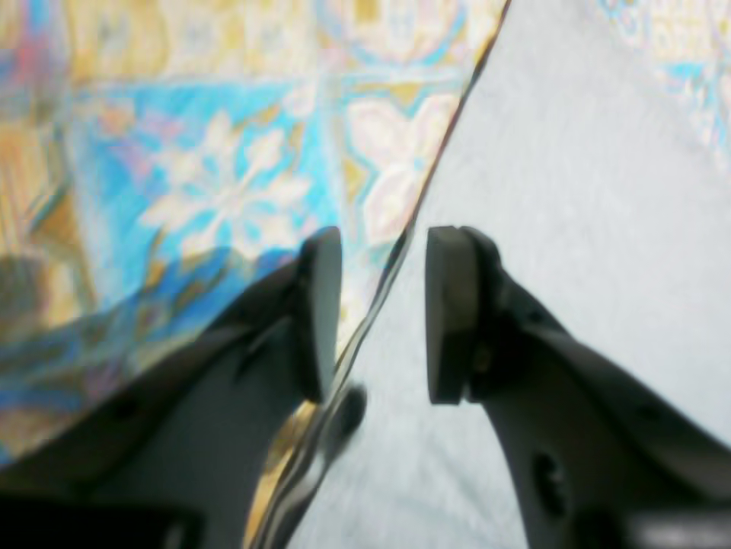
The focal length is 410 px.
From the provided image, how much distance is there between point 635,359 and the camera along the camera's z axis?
276mm

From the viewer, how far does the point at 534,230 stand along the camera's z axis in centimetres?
24.1

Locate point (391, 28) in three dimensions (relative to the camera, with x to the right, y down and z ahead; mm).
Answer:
(13, -119, 201)

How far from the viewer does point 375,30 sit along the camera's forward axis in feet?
0.647

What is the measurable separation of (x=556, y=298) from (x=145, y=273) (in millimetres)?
218

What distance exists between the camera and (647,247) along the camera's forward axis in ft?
0.933

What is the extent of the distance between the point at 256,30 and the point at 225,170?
60 millimetres

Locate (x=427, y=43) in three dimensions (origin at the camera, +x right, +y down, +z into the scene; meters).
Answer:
(0.032, -0.117, 0.209)

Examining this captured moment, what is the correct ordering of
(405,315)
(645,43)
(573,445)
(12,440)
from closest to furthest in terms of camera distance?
(573,445) → (12,440) → (405,315) → (645,43)

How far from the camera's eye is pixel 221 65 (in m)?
0.171

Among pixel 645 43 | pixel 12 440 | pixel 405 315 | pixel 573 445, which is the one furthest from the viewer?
pixel 645 43

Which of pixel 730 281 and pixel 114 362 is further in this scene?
pixel 730 281

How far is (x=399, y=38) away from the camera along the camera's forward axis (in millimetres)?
203

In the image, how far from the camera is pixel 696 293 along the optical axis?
30.8 cm

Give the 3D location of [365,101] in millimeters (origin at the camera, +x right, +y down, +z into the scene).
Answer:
(1, -81, 196)

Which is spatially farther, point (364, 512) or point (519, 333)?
point (364, 512)

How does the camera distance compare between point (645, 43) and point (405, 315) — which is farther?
point (645, 43)

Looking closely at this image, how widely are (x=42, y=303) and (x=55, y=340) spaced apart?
0.52 inches

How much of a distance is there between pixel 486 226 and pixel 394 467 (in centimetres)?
13.5

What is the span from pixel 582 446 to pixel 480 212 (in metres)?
0.175

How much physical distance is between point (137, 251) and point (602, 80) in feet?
0.962

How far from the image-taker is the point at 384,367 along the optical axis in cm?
20.1

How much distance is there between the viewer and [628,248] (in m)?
0.276
